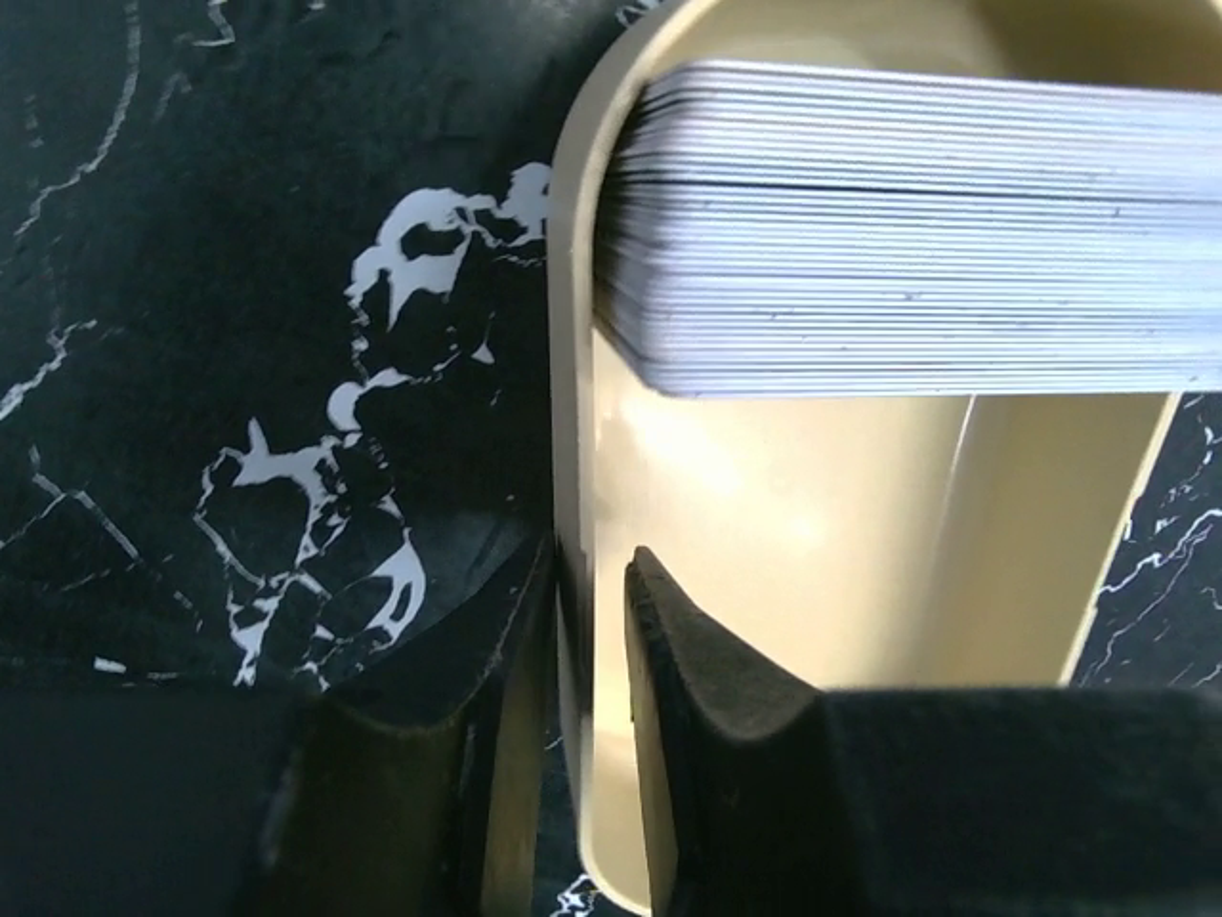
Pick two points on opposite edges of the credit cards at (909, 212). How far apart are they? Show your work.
True size ≈ 4.1 cm
Opposite edges: (909, 75), (909, 394)
Size in pixels = 394 − 75 = 319 px
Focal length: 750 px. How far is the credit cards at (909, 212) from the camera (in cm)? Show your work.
Distance = focal length × true size ÷ size in pixels = 750 × 4.1 ÷ 319 = 9.6 cm
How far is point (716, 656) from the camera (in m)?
0.090
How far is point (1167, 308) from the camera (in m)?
0.108
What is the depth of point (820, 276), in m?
0.097
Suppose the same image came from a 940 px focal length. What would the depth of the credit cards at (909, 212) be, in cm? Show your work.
Distance = focal length × true size ÷ size in pixels = 940 × 4.1 ÷ 319 = 12.1 cm
